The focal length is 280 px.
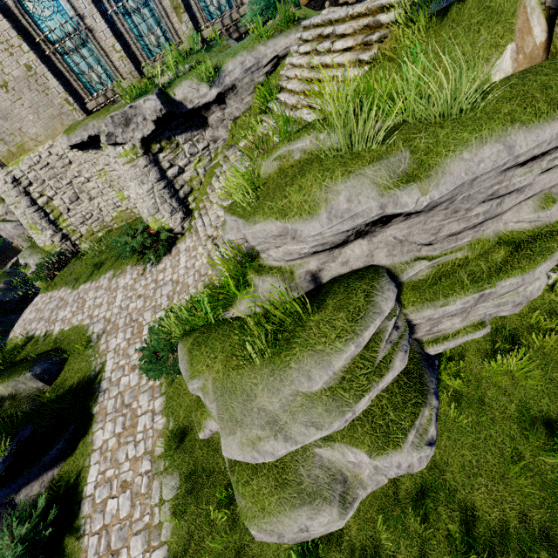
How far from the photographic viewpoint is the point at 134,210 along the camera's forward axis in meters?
14.1

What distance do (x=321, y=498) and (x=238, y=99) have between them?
36.8 feet

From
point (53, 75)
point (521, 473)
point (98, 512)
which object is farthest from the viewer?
point (53, 75)

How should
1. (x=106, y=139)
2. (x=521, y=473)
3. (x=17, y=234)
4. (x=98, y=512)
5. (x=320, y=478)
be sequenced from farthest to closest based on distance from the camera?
(x=17, y=234) > (x=106, y=139) > (x=98, y=512) > (x=521, y=473) > (x=320, y=478)

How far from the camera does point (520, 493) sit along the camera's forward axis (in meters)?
3.85

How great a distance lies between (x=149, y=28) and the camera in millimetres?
11609

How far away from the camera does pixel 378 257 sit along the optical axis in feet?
13.9

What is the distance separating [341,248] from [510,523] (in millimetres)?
4323

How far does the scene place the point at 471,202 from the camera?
11.7 feet

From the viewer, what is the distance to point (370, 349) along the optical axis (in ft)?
11.7

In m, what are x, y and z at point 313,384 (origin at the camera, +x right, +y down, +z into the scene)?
(0.42, 1.29, 3.40)

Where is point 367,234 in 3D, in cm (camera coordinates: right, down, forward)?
(125, -64, 395)

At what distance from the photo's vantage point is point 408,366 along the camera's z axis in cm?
402

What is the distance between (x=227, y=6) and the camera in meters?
11.8

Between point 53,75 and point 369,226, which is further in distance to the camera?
point 53,75

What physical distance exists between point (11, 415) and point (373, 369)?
9989 mm

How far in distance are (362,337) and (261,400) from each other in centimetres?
147

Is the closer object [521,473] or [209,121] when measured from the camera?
[521,473]

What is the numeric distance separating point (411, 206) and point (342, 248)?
45.7 inches

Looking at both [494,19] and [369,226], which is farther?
[494,19]

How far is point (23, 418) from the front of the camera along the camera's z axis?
759 centimetres

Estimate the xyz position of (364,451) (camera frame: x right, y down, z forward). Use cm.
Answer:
(106, 212, 343)

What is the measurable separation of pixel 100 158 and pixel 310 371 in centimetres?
1423
